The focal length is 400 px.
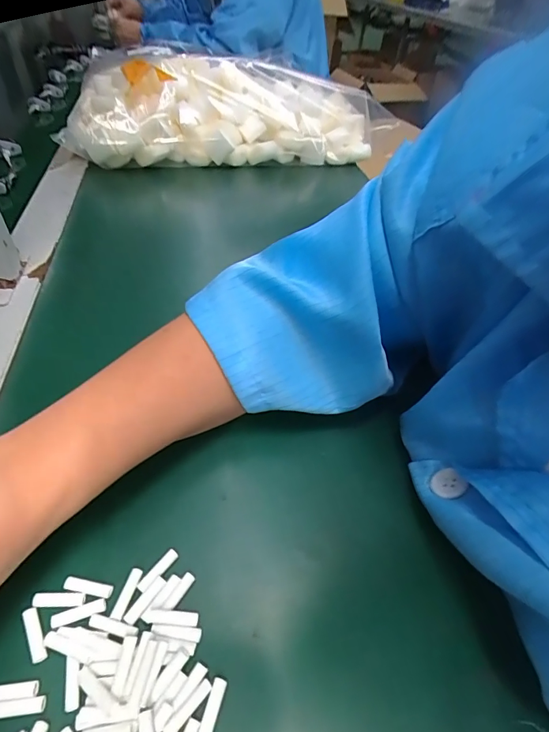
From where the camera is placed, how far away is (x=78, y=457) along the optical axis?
187 mm

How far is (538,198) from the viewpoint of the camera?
0.15m

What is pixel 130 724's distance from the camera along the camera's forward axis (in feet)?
0.51

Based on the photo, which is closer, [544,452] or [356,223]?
[544,452]

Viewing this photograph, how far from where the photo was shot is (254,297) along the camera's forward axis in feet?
0.81

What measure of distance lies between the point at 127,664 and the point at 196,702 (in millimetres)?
33

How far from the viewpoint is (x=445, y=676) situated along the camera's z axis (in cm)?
18.6

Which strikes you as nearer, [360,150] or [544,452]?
[544,452]

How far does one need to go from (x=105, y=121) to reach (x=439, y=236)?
473 mm

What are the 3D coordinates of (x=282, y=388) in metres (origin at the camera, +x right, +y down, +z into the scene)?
(0.005, 0.013, 0.243)

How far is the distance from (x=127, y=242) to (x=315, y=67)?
0.95 metres

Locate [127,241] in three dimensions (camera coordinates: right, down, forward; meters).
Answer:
(-0.211, -0.179, 0.574)

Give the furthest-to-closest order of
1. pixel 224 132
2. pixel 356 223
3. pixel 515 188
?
1. pixel 224 132
2. pixel 356 223
3. pixel 515 188

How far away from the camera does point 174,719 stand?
16.1 centimetres

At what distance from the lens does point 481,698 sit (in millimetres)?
177

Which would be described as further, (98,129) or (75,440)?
(98,129)

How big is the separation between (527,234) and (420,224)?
57 mm

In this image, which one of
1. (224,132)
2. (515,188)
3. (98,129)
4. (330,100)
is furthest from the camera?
(330,100)

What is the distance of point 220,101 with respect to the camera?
546 millimetres

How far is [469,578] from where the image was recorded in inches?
8.00

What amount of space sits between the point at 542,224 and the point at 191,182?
51.7cm

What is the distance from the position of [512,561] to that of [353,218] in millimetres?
182

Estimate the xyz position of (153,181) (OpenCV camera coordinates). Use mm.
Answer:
(-168, -257, 557)
